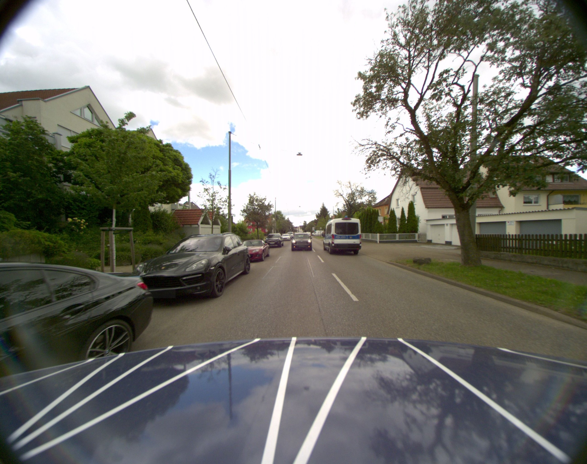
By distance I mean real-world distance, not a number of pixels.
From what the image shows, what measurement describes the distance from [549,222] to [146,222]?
24.7 metres

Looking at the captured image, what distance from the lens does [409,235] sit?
2399 cm

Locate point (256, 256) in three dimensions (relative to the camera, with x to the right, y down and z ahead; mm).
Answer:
(-2072, 1206, 11268)

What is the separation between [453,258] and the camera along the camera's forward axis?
1133 cm

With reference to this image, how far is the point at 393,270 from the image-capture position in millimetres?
9167

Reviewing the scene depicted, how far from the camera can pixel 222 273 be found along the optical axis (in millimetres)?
5573

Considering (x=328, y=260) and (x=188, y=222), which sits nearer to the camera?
(x=328, y=260)

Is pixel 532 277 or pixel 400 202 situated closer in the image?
pixel 532 277

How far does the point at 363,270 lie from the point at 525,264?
20.4 ft

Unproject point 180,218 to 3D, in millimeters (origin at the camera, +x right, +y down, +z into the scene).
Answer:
(-9917, -1341, 17880)

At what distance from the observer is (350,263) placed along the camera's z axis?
36.5 ft

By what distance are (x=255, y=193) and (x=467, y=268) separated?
2309cm

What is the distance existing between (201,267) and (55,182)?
487 inches

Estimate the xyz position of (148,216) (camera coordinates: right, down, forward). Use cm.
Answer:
(-922, -115, 1298)

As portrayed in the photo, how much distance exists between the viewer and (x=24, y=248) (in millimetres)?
6143

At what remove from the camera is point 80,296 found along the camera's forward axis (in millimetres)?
2239

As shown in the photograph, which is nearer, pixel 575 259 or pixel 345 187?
pixel 575 259

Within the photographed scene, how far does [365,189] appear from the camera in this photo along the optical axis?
2593cm

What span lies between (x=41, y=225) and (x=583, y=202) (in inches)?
1996

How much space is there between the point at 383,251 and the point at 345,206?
37.0ft

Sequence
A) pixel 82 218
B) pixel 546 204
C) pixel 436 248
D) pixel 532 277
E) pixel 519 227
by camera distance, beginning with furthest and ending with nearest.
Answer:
pixel 546 204 > pixel 436 248 > pixel 519 227 > pixel 82 218 > pixel 532 277

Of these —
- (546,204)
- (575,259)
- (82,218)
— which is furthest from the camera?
(546,204)

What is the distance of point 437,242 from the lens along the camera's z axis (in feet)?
74.6
